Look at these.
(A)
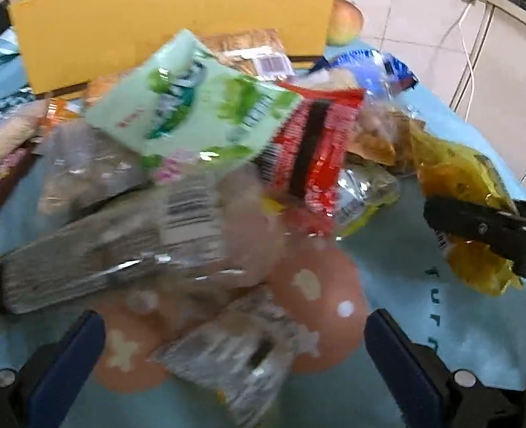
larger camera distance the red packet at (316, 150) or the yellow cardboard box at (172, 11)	yellow cardboard box
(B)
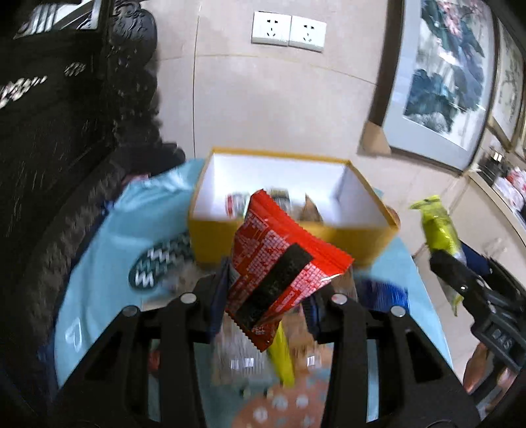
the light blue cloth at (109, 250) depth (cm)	30.0
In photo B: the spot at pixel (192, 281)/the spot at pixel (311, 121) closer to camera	spot at pixel (192, 281)
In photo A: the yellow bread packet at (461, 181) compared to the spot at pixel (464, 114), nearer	yellow bread packet at (461, 181)
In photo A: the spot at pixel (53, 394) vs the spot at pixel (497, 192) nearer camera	spot at pixel (53, 394)
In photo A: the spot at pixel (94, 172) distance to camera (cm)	16.1
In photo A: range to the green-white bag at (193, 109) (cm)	15.0
